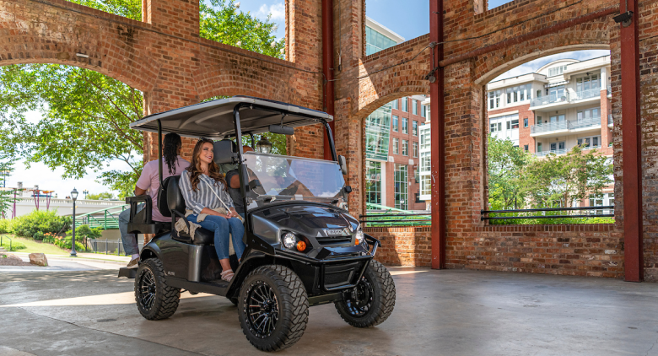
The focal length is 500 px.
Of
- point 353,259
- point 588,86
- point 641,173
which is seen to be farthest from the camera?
point 588,86

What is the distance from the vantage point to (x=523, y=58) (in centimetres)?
912

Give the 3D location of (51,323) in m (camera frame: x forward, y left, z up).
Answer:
(4.67, 2.62, -1.37)

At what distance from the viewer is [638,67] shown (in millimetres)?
7566

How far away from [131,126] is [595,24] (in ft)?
23.9

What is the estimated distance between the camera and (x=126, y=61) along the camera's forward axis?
9750 millimetres

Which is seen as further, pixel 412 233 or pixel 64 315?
pixel 412 233

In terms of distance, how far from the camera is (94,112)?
57.7ft

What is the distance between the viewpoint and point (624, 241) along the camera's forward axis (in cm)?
748

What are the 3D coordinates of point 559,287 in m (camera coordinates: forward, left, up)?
(6.88, -3.20, -1.51)

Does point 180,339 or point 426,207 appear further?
point 426,207

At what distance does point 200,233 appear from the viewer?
4.39 metres

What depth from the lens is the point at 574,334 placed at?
404 centimetres

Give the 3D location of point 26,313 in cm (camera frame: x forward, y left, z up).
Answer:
(519, 316, -142)

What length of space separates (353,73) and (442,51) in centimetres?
280

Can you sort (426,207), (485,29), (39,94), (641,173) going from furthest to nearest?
1. (426,207)
2. (39,94)
3. (485,29)
4. (641,173)

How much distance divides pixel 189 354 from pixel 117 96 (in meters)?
16.1

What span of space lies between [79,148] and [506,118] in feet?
142

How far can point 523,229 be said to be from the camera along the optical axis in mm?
8758

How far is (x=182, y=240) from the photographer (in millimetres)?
4590

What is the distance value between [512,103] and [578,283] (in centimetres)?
4595

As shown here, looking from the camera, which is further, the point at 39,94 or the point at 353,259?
the point at 39,94

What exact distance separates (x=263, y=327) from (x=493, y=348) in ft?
5.57
